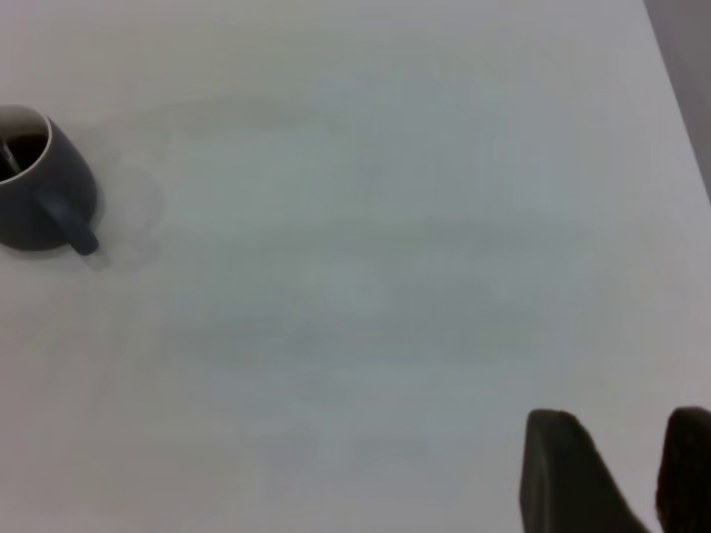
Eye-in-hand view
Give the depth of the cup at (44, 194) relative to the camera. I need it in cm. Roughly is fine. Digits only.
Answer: 50
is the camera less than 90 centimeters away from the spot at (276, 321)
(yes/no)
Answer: yes
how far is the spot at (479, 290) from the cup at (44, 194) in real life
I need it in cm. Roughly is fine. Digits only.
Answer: 34
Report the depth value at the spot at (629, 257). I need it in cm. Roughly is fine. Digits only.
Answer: 56
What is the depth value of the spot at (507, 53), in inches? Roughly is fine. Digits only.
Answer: 27
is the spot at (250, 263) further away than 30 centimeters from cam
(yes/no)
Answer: yes
